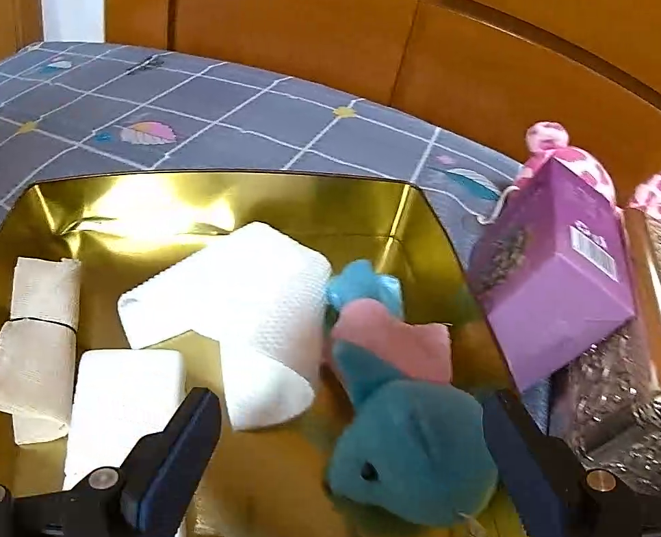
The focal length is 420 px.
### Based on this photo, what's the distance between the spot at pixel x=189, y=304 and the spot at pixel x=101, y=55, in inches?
around 23.0 inches

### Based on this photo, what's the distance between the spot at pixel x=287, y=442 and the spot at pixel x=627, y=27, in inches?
around 20.9 inches

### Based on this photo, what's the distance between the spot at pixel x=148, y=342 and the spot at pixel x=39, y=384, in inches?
around 2.8 inches

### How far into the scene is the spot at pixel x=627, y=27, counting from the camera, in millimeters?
around 329 millimeters

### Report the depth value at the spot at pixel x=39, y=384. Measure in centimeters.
around 16.7 centimeters

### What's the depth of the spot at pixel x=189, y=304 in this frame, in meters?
around 0.219 meters

